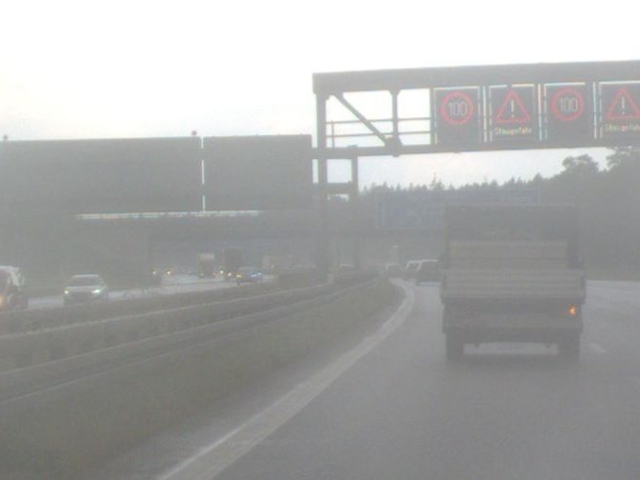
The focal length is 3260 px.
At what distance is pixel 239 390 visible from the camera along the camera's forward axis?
1367 inches

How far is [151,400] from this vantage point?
96.3ft

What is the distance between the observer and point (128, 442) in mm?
24563

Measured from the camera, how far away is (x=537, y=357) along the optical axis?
45.3m

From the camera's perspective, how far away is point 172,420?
90.8ft

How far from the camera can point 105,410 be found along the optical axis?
28402mm

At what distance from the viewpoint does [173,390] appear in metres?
31.8

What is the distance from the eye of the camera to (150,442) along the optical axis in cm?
2552
